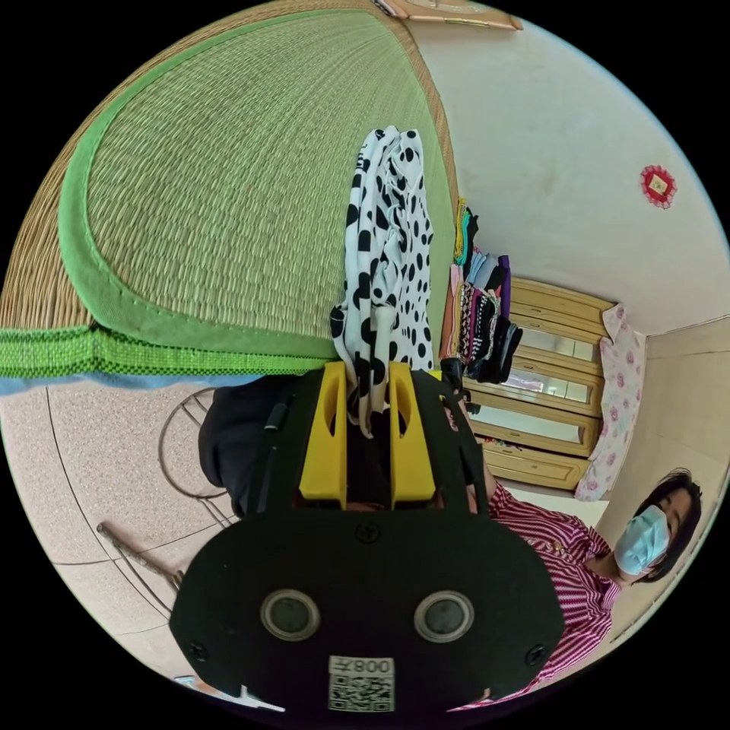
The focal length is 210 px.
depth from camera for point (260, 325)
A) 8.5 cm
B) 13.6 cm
B)
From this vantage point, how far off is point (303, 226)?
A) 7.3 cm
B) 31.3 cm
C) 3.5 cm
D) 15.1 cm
D)
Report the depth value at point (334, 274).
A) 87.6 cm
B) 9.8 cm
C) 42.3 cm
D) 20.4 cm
D)
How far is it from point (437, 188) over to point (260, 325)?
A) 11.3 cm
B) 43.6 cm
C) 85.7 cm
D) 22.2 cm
C)
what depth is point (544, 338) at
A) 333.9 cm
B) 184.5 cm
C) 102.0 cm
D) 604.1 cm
B)
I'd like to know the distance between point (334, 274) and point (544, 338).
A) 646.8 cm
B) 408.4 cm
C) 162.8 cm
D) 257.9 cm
D)
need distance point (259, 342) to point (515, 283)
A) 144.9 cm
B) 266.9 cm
B)
